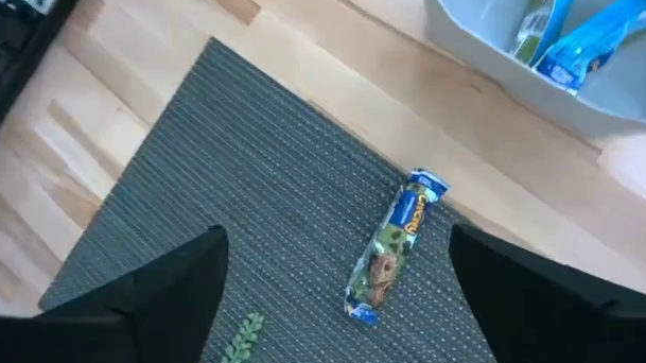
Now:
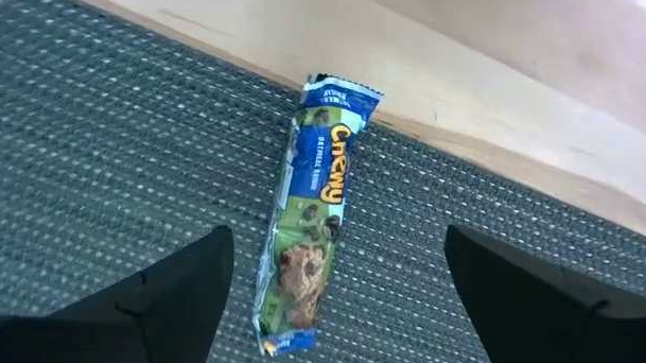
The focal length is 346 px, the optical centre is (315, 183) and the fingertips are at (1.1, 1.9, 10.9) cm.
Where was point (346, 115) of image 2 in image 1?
[428, 191]
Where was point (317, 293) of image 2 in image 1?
[387, 283]
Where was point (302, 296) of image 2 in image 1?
[378, 282]
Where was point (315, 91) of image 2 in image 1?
[415, 175]
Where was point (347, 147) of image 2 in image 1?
[424, 207]
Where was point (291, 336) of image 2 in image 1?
[363, 308]
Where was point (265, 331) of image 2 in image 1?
[351, 297]
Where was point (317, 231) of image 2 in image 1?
[397, 247]
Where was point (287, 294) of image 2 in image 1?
[371, 278]
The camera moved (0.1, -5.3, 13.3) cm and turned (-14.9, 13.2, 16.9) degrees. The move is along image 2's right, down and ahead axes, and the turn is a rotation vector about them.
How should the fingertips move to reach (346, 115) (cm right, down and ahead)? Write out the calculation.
Same point in image 1: (428, 191)
Lens distortion: small
With the camera's turn undone = (428, 191) rotated by (14.9, -13.2, -16.9) degrees = (332, 80)
Parallax in y = 80 - 115 = -35 px
Pixels from centre = 80 - 183 = -103 px
Depth = (focal length * move down - pixels from centre * move ahead) / parallax = (346 * (-5.3) - (-103) * 13.3) / (-35) = (-1833.8 - (-1369.9)) / (-35) = -463.9 / (-35) = 13.3 cm
Right of the camera = (x - centre x) * depth / focal length = (346 - 315) * 13.3 / 346 = 1.2 cm
Down from the camera = (y - centre y) * depth / focal length = (115 - 183) * 13.3 / 346 = -2.6 cm
From the fingertips = (right, down, depth) - fingertips = (1.2, -2.6, 13.3) - (1.1, 1.9, 10.9) = (0.1, -4.5, 2.4) cm
If I closed now, would that point be between the fingertips? no
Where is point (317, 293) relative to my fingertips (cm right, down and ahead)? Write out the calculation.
Same point in image 1: (387, 283)
Lens distortion: small
With the camera's turn undone = (387, 283) rotated by (14.9, -13.2, -16.9) degrees = (317, 178)
Parallax in y = 178 - 293 = -115 px
Pixels from centre = 178 - 183 = -5 px
Depth = (focal length * move down - pixels from centre * move ahead) / parallax = (346 * (-5.3) - (-5) * 13.3) / (-115) = (-1833.8 - (-66.5)) / (-115) = -1767.3 / (-115) = 15.4 cm
Right of the camera = (x - centre x) * depth / focal length = (317 - 315) * 15.4 / 346 = 0.1 cm
Down from the camera = (y - centre y) * depth / focal length = (293 - 183) * 15.4 / 346 = 4.9 cm
From the fingertips = (right, down, depth) - fingertips = (0.1, 4.9, 15.4) - (1.1, 1.9, 10.9) = (-1.0, 3.0, 4.5) cm
If I closed now, would that point be between the fingertips? no
